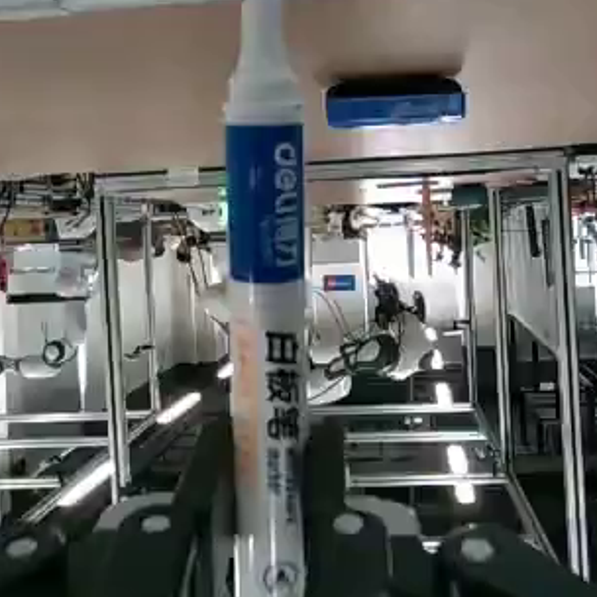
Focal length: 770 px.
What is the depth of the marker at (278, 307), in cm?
13.9
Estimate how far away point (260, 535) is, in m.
0.14
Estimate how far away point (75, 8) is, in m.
0.31
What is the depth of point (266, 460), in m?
0.14
